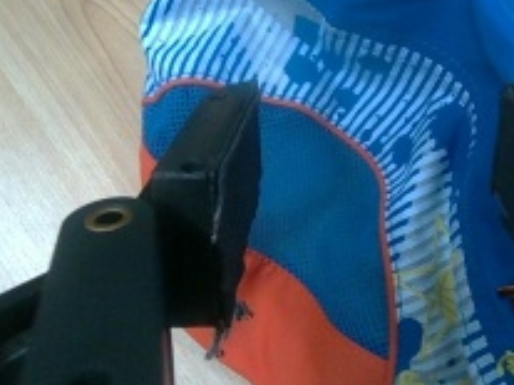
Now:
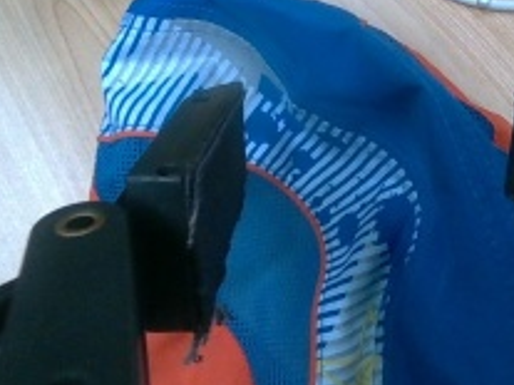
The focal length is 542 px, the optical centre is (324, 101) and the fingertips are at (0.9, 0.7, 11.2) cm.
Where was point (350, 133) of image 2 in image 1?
[392, 47]
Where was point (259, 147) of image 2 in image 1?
[302, 87]
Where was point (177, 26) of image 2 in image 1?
out of view
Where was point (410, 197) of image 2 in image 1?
[462, 100]
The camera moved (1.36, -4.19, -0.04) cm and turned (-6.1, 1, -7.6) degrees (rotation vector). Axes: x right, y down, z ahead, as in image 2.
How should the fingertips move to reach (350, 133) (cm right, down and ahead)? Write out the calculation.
Same point in image 1: (392, 47)
Lens distortion: small
Without the rotation = (392, 47) rotated by (6.1, -1, 7.6) degrees = (394, -3)
Parallax in y = -3 - 133 = -136 px
Pixels from centre = -3 - 101 = -104 px
Depth = (focal length · move down - pixels from centre · move ahead) / parallax = (542 · (-4.19) - (-104) · (-0.04)) / (-136) = (-2270.98 - 4.16) / (-136) = -2275.14 / (-136) = 16.7 cm
Right of the camera = (x - centre x) · depth / focal length = (350 - 324) · 16.7 / 542 = 0.8 cm
Down from the camera = (y - centre y) · depth / focal length = (133 - 101) · 16.7 / 542 = 1.0 cm
From the fingertips = (right, down, depth) - fingertips = (0.8, 1.0, 16.7) - (0.9, 0.7, 11.2) = (-0.1, 0.3, 5.5) cm
Between the fingers? no
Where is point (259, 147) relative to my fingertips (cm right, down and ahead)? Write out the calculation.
Same point in image 1: (302, 87)
Lens distortion: small
Without the rotation = (302, 87) rotated by (6.1, -1, 7.6) degrees = (298, 26)
Parallax in y = 26 - 147 = -121 px
Pixels from centre = 26 - 101 = -75 px
Depth = (focal length · move down - pixels from centre · move ahead) / parallax = (542 · (-4.19) - (-75) · (-0.04)) / (-121) = (-2270.98 - 3) / (-121) = -2273.98 / (-121) = 18.8 cm
Right of the camera = (x - centre x) · depth / focal length = (259 - 324) · 18.8 / 542 = -2.3 cm
Down from the camera = (y - centre y) · depth / focal length = (147 - 101) · 18.8 / 542 = 1.6 cm
From the fingertips = (right, down, depth) - fingertips = (-2.3, 1.6, 18.8) - (0.9, 0.7, 11.2) = (-3.2, 0.9, 7.6) cm
Between the fingers? no
